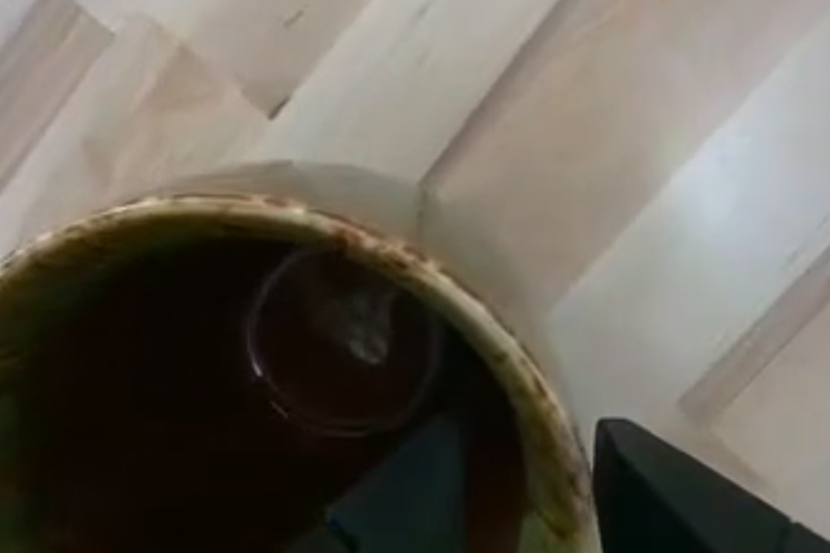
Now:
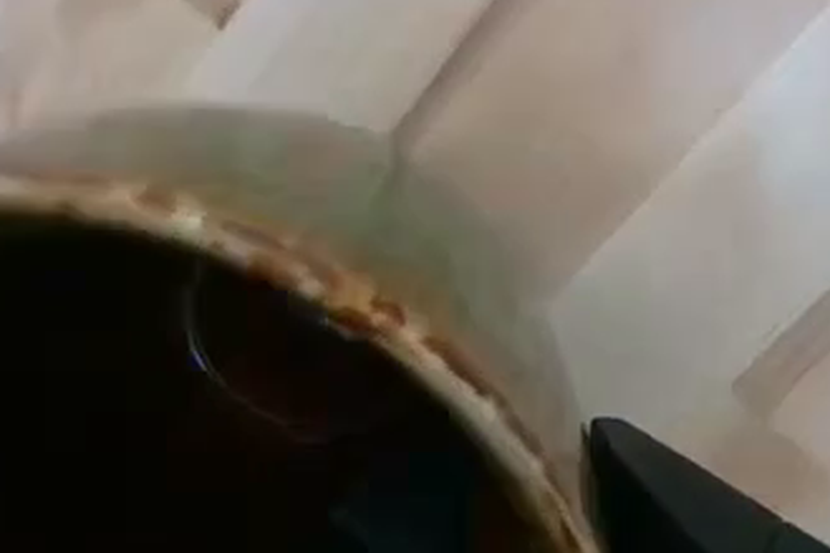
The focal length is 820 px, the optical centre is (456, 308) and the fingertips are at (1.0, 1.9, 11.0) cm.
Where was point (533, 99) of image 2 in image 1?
[525, 164]
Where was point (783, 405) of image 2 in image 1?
[721, 418]
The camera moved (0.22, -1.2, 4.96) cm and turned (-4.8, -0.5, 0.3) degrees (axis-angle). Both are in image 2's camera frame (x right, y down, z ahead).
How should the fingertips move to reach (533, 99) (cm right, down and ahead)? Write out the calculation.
Match in image 1: (525, 164)
Lens distortion: small
With the camera's turn undone = (525, 164) rotated by (4.8, 0.5, -0.3) degrees = (533, 91)
Shift in y = 91 - 99 = -8 px, too small to triangulate
Depth by eye ≈ 19.4 cm
Right of the camera = (x - centre x) * depth / focal length = (533 - 456) * 19.4 / 820 = 1.8 cm
Down from the camera = (y - centre y) * depth / focal length = (99 - 308) * 19.4 / 820 = -4.9 cm
Offset = (right, down, depth) - fingertips = (1.8, -4.9, 19.4) - (1.0, 1.9, 11.0) = (0.8, -6.8, 8.4) cm
Between the fingers? no
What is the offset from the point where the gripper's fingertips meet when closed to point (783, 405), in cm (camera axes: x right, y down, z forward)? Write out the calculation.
Match in image 1: (721, 418)
Lens distortion: small
With the camera's turn undone = (721, 418) rotated by (4.8, 0.5, -0.3) degrees = (727, 348)
Shift in y = 348 - 405 = -57 px
Pixels from centre = 348 - 308 = 40 px
Depth = (focal length * move down - pixels from centre * move ahead) / shift = (820 * (-1.2) - 40 * 4.96) / (-57) = (-984 - 198.4) / (-57) = -1182.4 / (-57) = 20.7 cm
Right of the camera = (x - centre x) * depth / focal length = (783 - 456) * 20.7 / 820 = 8.3 cm
Down from the camera = (y - centre y) * depth / focal length = (405 - 308) * 20.7 / 820 = 2.4 cm
Offset = (right, down, depth) - fingertips = (8.3, 2.4, 20.7) - (1.0, 1.9, 11.0) = (7.3, 0.5, 9.7) cm
Between the fingers? no
